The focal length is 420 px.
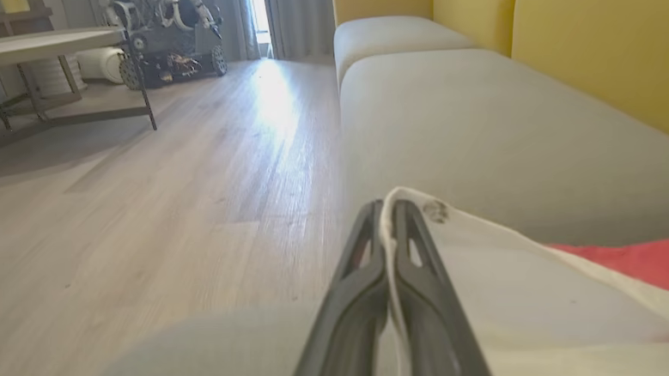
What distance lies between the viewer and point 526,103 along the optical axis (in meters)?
0.80

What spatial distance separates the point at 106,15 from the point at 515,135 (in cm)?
335.0

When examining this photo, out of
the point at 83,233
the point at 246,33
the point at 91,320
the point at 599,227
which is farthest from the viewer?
the point at 246,33

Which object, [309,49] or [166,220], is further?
[309,49]

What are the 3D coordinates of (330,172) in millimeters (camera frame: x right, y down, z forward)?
(-13, -55, 1463)

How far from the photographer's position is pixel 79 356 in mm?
857

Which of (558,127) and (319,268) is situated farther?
(319,268)

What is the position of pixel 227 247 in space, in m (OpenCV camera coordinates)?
(-0.272, 0.153, 1.122)

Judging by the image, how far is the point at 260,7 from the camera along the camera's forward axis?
3446 millimetres

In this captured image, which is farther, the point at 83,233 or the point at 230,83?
the point at 230,83

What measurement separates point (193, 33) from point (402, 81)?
7.970 ft

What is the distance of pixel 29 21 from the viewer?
233.7cm

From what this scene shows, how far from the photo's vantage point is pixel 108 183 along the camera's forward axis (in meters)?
1.58

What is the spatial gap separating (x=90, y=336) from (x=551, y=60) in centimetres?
131.7

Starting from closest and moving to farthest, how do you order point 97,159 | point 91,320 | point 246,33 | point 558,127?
1. point 558,127
2. point 91,320
3. point 97,159
4. point 246,33

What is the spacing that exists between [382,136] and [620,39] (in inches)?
22.57

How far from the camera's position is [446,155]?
628 mm

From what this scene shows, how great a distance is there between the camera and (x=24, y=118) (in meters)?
2.52

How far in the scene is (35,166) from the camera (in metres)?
1.82

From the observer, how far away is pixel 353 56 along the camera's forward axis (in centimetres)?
162.5

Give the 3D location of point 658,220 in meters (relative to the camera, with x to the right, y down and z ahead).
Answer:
(0.410, 0.042, 0.482)

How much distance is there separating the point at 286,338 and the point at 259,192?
3.466ft

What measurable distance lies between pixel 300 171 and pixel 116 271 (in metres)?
0.63
